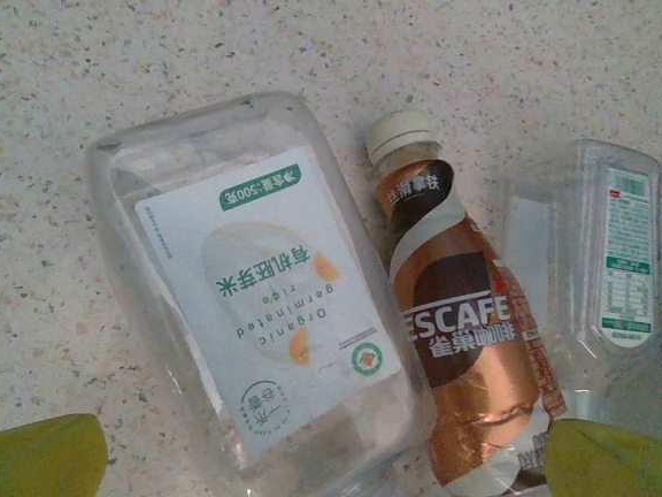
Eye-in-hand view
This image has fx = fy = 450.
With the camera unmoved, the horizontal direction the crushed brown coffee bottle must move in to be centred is left.
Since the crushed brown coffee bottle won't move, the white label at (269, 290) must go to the right in the image to meet it.
